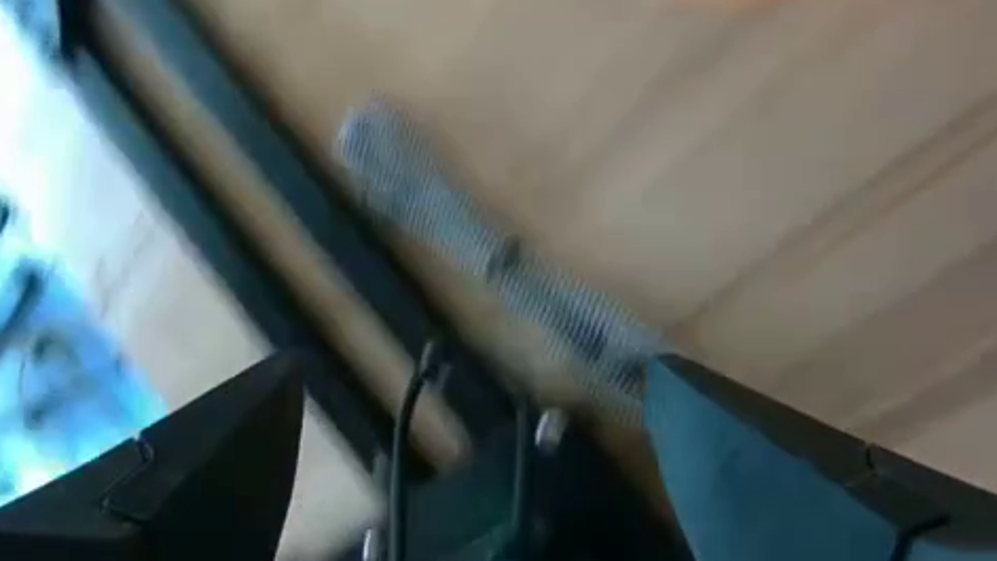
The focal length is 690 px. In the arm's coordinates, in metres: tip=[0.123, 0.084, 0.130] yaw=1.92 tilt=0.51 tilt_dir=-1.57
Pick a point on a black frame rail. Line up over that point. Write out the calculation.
Black frame rail: pixel (221, 113)
Going straight down, the gripper lands at: (642, 259)
Offset right in the image ≈ -0.180 m
Offset up in the image ≈ 0.055 m
Image right, in the arm's axes = (cos(yaw), sin(yaw)) = (cos(1.92), sin(1.92)) = (-0.342, 0.940)
Image up, in the arm's axes = (-sin(yaw), cos(yaw)) = (-0.940, -0.342)
Move = offset right × image right + offset up × image up = -0.180 × (-0.342, 0.940) + 0.055 × (-0.940, -0.342) = (0.010, -0.188) m
Goal = tip + move = (0.123, 0.084) + (0.010, -0.188) = (0.133, -0.104) m
Distance to move = √(0.010² + (-0.188)²) = 0.188 m
Already lined up (within 0.02 m)? 0.188 ≥ 0.02, so no
